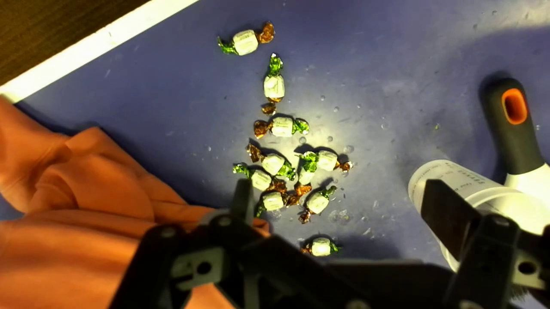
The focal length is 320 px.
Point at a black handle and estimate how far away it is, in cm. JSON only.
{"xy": [503, 97], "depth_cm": 33.3}
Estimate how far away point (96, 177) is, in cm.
28.7
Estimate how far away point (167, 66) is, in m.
0.312
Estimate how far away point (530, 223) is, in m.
0.284
